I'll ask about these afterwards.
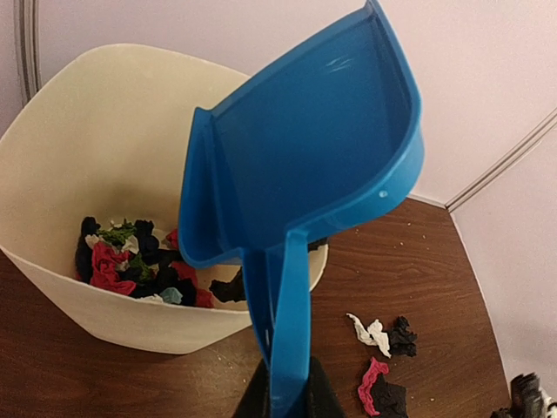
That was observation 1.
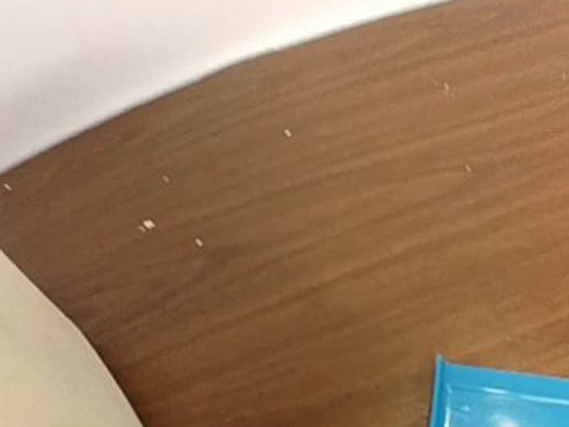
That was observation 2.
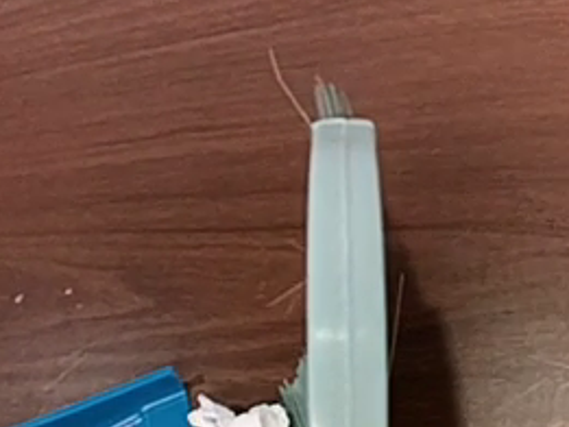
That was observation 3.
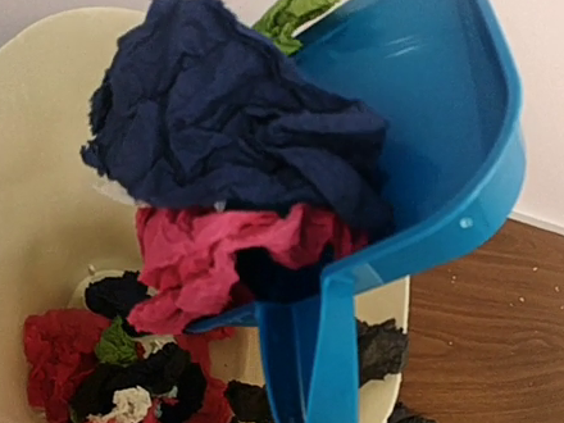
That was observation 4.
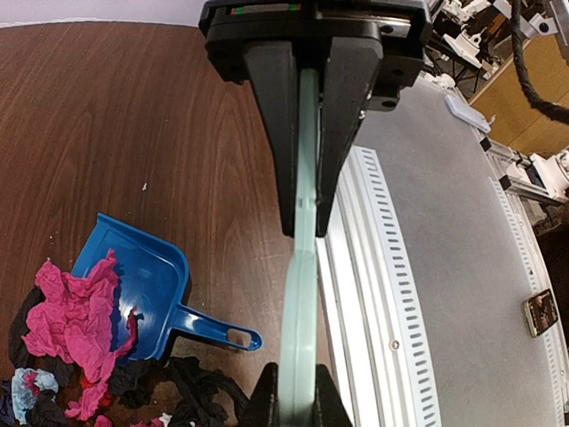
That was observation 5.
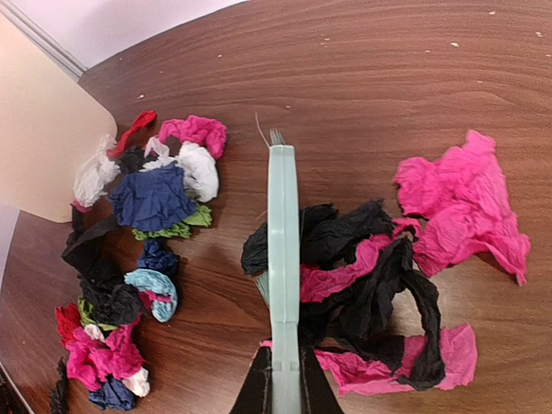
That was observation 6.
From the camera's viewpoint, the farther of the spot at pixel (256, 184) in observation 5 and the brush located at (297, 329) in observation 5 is the spot at pixel (256, 184) in observation 5.
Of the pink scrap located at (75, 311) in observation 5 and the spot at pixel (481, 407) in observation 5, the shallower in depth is the pink scrap located at (75, 311) in observation 5.
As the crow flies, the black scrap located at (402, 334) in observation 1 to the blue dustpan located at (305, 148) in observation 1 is 497 mm.
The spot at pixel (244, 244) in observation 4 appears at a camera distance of 97 mm.
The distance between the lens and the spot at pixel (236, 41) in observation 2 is 550 mm.
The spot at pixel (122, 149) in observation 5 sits 296 mm from the camera.
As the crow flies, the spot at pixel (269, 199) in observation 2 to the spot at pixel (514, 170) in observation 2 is 188 mm.
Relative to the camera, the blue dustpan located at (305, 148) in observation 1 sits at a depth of 112 mm.
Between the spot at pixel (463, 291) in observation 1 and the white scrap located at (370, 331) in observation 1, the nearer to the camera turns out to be the white scrap located at (370, 331) in observation 1.
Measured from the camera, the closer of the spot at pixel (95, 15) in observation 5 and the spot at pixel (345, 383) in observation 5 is the spot at pixel (345, 383) in observation 5.
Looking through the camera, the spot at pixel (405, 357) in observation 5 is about 296 mm away.
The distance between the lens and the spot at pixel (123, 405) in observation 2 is 296 mm.
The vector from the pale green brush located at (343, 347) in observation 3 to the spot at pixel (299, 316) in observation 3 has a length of 120 mm.
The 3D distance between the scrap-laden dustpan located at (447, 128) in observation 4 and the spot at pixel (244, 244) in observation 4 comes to 54 mm.
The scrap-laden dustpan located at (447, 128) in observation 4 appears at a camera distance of 95 mm.
